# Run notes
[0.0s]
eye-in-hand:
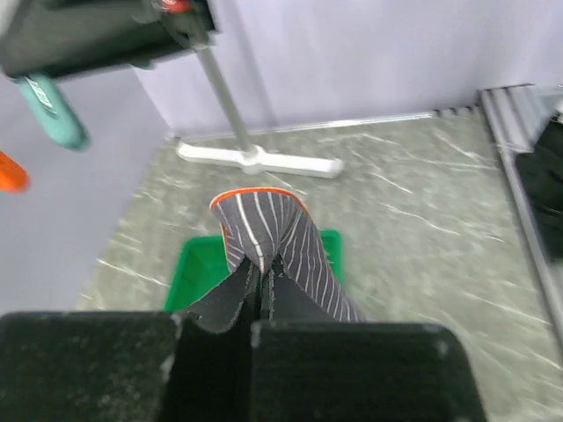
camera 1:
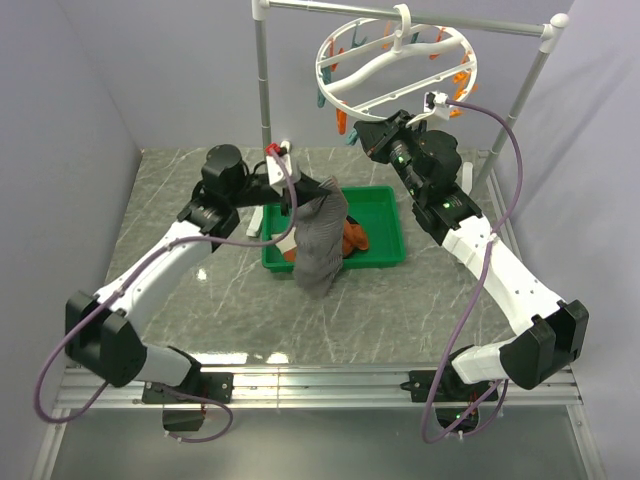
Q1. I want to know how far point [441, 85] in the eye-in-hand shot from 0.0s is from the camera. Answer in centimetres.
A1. Point [441, 85] in the eye-in-hand shot from 0.0s sits 68.4 cm from the camera.

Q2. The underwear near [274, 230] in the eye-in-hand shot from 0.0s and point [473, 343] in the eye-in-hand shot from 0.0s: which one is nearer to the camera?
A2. Looking at the underwear near [274, 230] in the eye-in-hand shot from 0.0s and point [473, 343] in the eye-in-hand shot from 0.0s, the camera sits closer to the underwear near [274, 230] in the eye-in-hand shot from 0.0s.

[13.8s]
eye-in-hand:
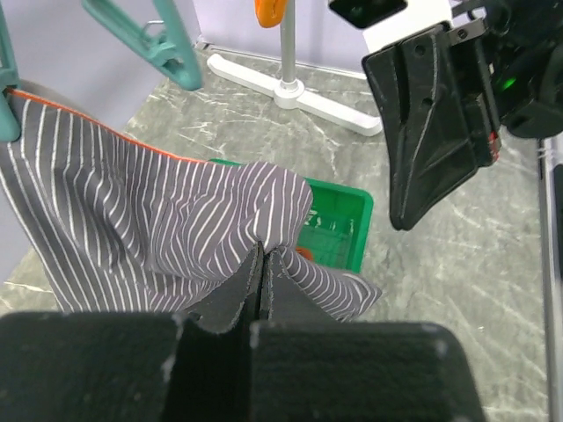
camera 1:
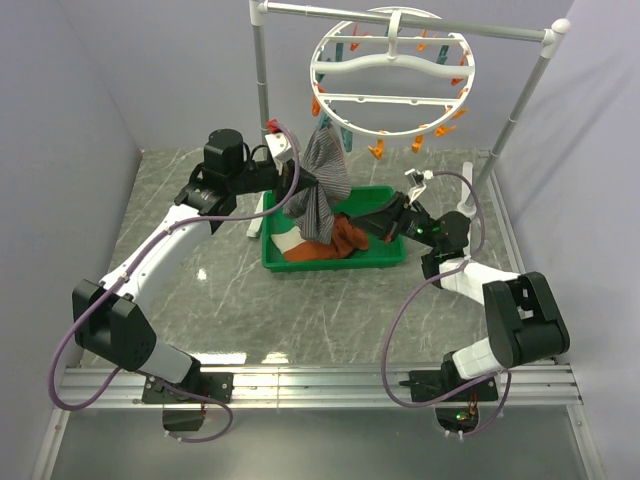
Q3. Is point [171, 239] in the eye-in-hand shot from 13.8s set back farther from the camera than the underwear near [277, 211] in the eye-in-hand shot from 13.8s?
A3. Yep.

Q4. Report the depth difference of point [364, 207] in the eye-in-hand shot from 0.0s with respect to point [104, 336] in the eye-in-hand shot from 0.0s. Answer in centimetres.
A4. Measured from the camera, point [364, 207] in the eye-in-hand shot from 0.0s sits behind point [104, 336] in the eye-in-hand shot from 0.0s by 54.2 cm.

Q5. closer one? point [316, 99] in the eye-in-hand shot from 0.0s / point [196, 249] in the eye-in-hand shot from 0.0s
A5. Measured from the camera, the closer of point [316, 99] in the eye-in-hand shot from 0.0s and point [196, 249] in the eye-in-hand shot from 0.0s is point [196, 249] in the eye-in-hand shot from 0.0s.

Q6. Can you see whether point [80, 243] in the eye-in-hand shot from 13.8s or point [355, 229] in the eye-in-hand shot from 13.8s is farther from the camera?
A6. Between point [80, 243] in the eye-in-hand shot from 13.8s and point [355, 229] in the eye-in-hand shot from 13.8s, the object deeper in the scene is point [355, 229] in the eye-in-hand shot from 13.8s.

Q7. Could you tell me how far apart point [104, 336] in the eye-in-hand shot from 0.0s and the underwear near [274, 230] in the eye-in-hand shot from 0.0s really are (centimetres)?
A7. The segment joining point [104, 336] in the eye-in-hand shot from 0.0s and the underwear near [274, 230] in the eye-in-hand shot from 0.0s has a length of 9.6 cm.

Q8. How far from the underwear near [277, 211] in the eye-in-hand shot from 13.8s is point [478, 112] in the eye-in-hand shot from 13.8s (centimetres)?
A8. Taking depth into account, point [478, 112] in the eye-in-hand shot from 13.8s and the underwear near [277, 211] in the eye-in-hand shot from 13.8s are 15.7 cm apart.

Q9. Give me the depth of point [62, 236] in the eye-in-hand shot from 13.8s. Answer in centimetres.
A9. Seen from the camera, point [62, 236] in the eye-in-hand shot from 13.8s lies at a depth of 18.0 cm.

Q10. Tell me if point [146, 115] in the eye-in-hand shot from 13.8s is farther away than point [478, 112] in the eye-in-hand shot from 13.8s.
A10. Yep.

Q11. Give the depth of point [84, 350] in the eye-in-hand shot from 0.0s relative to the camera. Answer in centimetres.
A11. Seen from the camera, point [84, 350] in the eye-in-hand shot from 0.0s lies at a depth of 3.2 cm.

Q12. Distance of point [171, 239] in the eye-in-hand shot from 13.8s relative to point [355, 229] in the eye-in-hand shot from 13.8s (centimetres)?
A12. The 3D distance between point [355, 229] in the eye-in-hand shot from 13.8s and point [171, 239] in the eye-in-hand shot from 13.8s comes to 30.9 cm.

